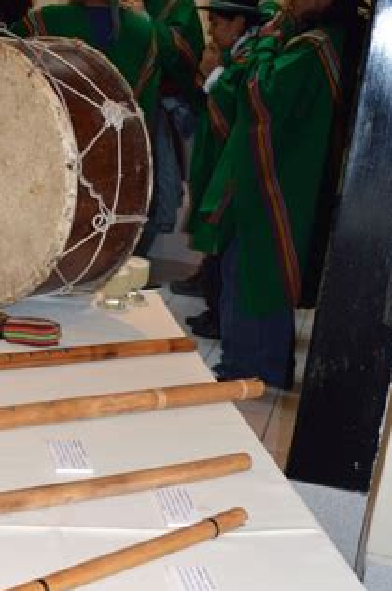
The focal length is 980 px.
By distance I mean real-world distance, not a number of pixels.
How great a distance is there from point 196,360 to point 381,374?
1.51ft

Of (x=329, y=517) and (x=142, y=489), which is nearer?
(x=142, y=489)

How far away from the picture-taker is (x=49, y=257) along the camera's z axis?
2.01 metres

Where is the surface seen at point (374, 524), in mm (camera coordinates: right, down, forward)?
(389, 501, 2158)

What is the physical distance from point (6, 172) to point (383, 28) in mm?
830

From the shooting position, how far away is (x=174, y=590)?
1.22 metres

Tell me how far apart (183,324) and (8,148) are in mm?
3094

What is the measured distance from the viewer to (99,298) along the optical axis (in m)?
2.46

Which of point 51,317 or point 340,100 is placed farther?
point 340,100

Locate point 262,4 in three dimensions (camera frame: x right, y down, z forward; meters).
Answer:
(0.31, -1.39, 4.96)

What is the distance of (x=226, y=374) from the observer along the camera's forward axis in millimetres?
4232

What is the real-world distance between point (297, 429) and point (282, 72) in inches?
74.0

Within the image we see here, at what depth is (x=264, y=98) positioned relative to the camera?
386 cm

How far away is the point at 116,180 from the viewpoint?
2.10 meters

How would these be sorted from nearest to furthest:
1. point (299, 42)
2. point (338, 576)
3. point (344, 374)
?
1. point (338, 576)
2. point (344, 374)
3. point (299, 42)

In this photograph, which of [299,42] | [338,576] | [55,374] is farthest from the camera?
[299,42]

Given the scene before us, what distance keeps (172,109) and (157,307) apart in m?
3.32

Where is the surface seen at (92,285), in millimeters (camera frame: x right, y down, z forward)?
(-239, -23, 2265)

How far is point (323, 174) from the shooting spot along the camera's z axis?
158 inches

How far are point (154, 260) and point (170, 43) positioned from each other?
1.75m

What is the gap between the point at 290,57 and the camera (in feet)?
12.7

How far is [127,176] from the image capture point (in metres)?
2.15

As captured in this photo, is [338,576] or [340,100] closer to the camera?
[338,576]
